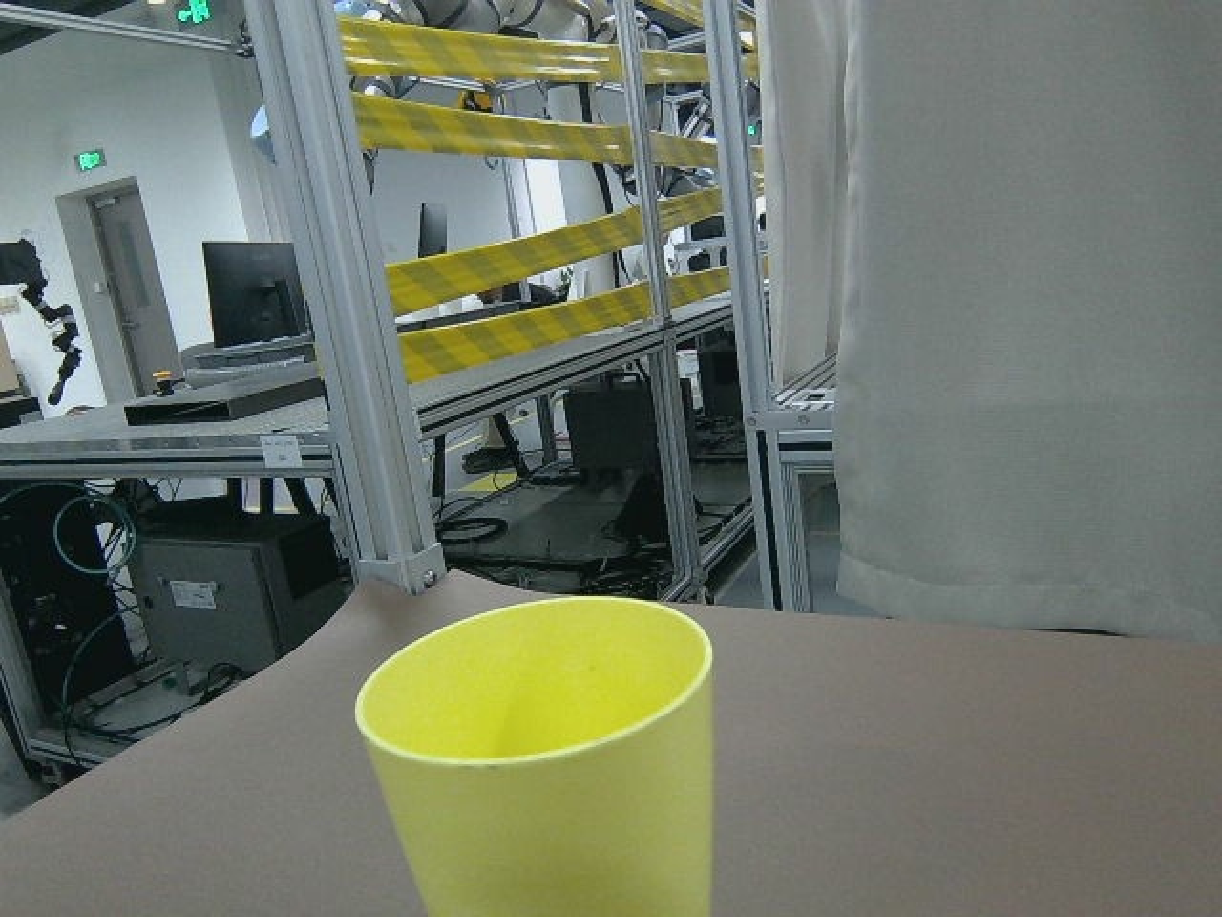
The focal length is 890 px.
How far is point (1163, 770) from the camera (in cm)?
28.5
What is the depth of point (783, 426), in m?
0.984
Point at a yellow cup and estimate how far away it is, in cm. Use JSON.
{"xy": [537, 734], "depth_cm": 22.9}
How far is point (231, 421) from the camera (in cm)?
157.5
